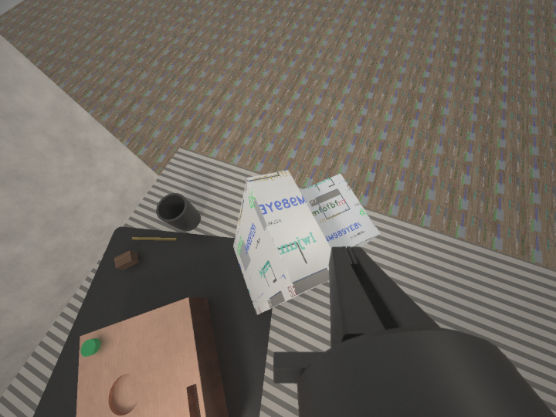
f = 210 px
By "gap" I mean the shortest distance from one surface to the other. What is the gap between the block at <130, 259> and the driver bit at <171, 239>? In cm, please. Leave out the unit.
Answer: 2.2
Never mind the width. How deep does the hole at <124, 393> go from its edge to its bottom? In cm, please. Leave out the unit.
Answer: 0.5
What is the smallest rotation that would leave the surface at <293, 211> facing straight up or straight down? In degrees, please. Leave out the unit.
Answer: 20
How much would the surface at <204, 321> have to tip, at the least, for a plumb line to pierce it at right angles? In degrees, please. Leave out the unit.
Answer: 90
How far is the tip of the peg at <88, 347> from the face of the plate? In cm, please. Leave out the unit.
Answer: 0.7
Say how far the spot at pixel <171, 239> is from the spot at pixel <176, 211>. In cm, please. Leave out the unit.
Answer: 4.9
